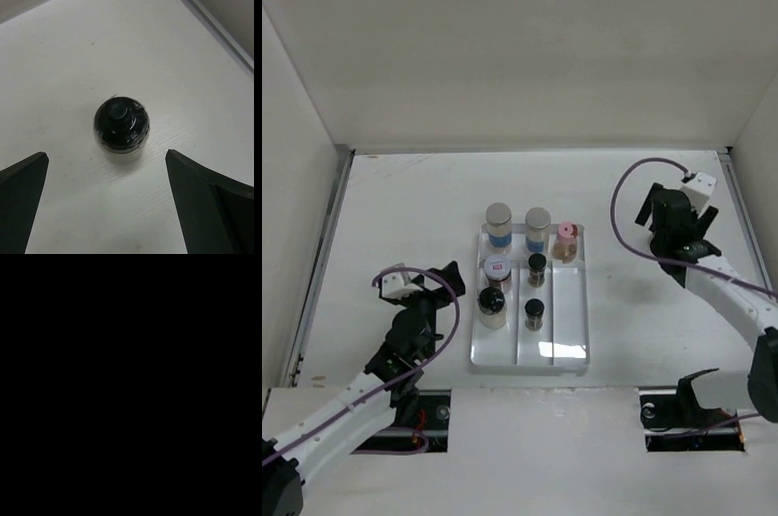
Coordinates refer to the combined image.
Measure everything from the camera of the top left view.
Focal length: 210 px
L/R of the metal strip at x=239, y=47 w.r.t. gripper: Right
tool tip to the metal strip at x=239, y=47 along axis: 10.1 inches
